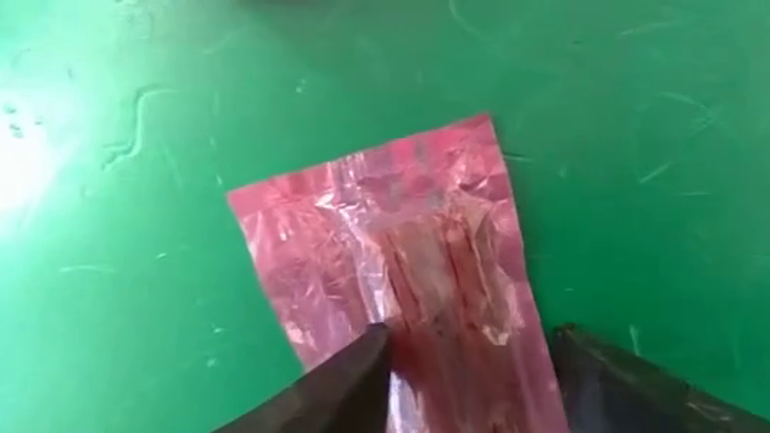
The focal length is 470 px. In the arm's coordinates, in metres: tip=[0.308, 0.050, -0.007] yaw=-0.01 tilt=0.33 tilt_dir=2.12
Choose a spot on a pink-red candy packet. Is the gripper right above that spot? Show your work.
Pink-red candy packet: at (402, 289)
Where the gripper would land: (476, 344)
Error right in the picture: about -0.015 m
Error up in the picture: about 0.014 m
Picture right, in the arm's axes = (cos(yaw), sin(yaw)) = (cos(-0.01), sin(-0.01)) = (1.000, -0.010)
Picture up, in the arm's axes = (-sin(yaw), cos(yaw)) = (0.010, 1.000)
Move = error right * picture right + error up * picture up = -0.015 * (1.000, -0.010) + 0.014 * (0.010, 1.000) = (-0.015, 0.014) m
New position = tip + move = (0.308, 0.050) + (-0.015, 0.014) = (0.293, 0.064) m
Distance to move = sqrt((-0.015)^2 + 0.014^2) = 0.021 m
Lined up (within 0.02 m)? 0.021 >= 0.02, so no
